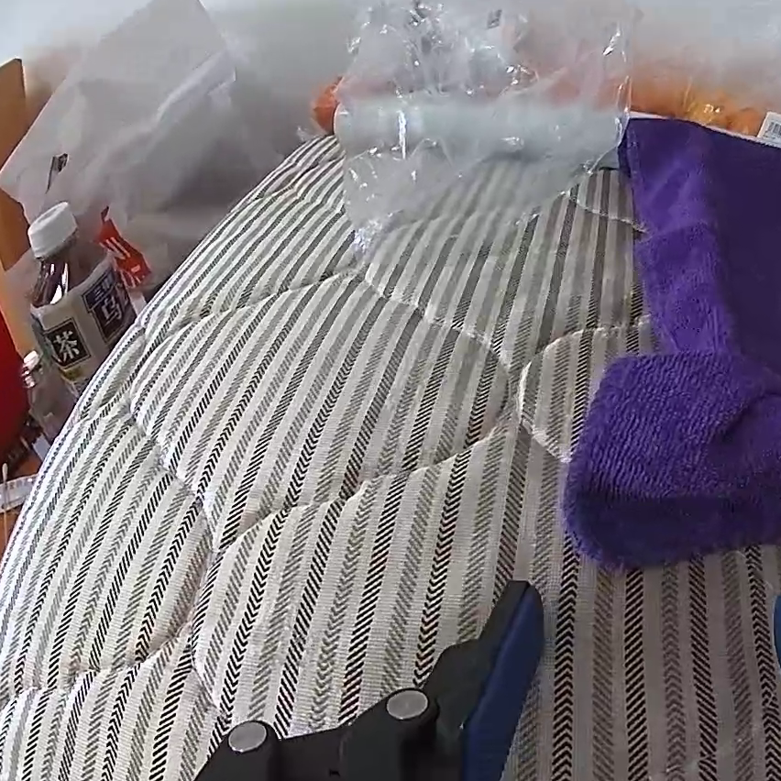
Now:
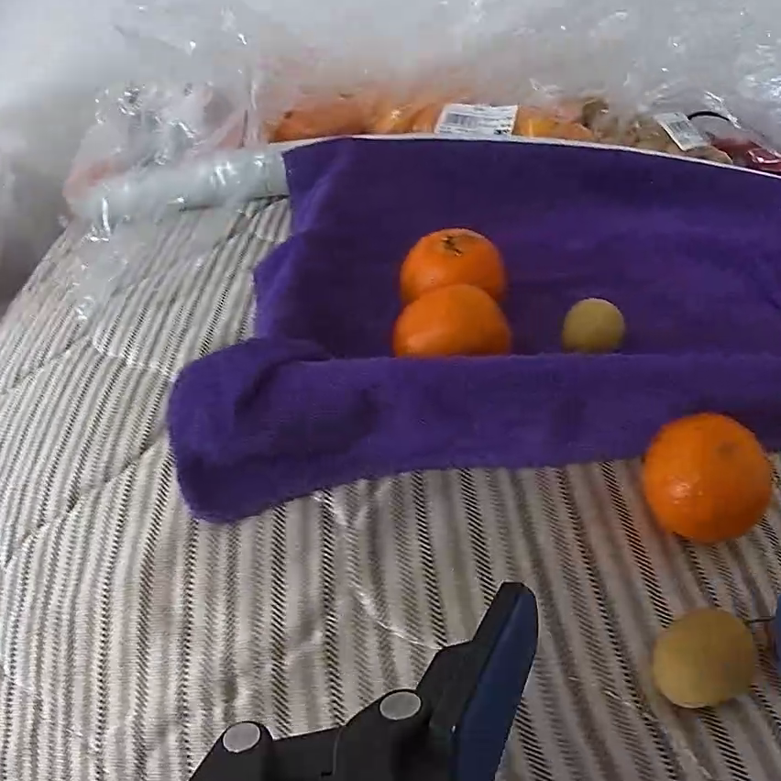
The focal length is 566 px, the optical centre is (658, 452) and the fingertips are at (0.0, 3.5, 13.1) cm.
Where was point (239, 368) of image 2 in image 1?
[705, 388]
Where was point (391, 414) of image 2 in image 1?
out of view
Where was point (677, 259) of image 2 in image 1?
out of view
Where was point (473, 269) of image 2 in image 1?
out of view
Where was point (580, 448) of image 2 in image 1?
out of view
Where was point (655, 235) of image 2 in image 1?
out of view
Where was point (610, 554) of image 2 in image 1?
out of view
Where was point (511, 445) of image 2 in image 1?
out of view
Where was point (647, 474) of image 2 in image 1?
out of view
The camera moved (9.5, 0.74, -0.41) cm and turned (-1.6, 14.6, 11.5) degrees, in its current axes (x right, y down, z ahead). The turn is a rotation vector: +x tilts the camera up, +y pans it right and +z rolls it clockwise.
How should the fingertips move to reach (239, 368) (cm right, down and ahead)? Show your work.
Same point in image 1: (705, 388)
Lens distortion: too large to triangulate
Depth by eye ~ 12.5 cm
Right of the camera ~ -11.8 cm
Down from the camera ~ -2.4 cm
Offset = (right, down, depth) - fingertips = (-11.8, -2.4, 12.5) - (0.0, 3.5, 13.1) = (-11.8, -5.9, -0.6) cm
Between the fingers? no
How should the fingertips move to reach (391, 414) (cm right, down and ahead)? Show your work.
Same point in image 1: out of view, so can't triangulate
Depth by eye ~ 15.2 cm
Right of the camera ~ -7.8 cm
Down from the camera ~ -1.1 cm
Offset = (right, down, depth) - fingertips = (-7.8, -1.1, 15.2) - (0.0, 3.5, 13.1) = (-7.8, -4.6, 2.1) cm
Between the fingers? no
